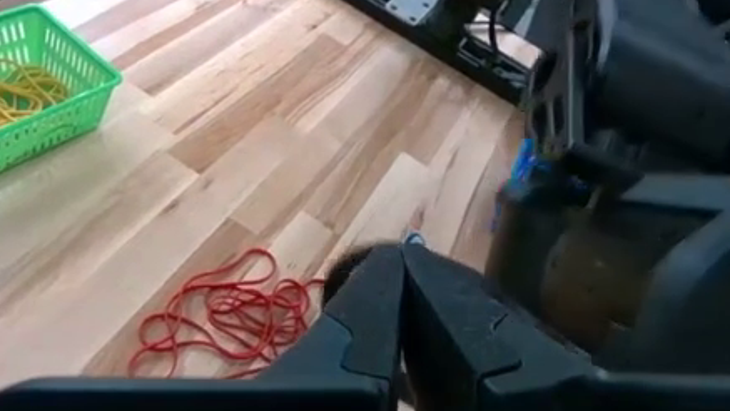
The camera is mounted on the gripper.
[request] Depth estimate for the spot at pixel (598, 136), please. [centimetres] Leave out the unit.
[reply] 19.6
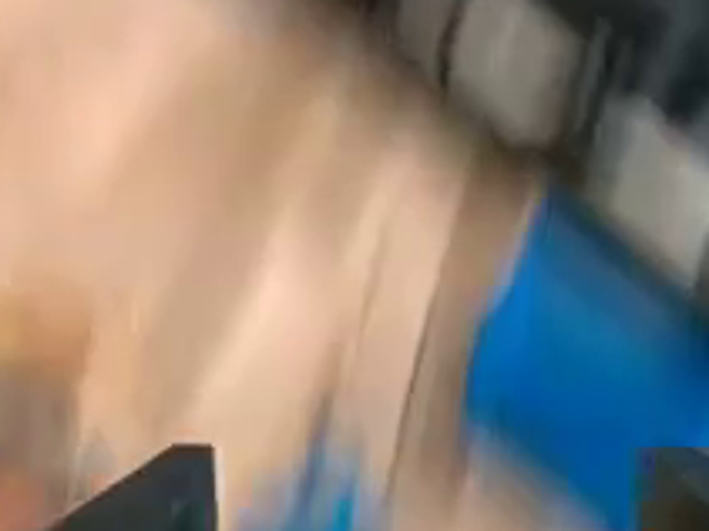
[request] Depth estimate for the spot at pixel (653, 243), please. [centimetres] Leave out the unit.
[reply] 76.7
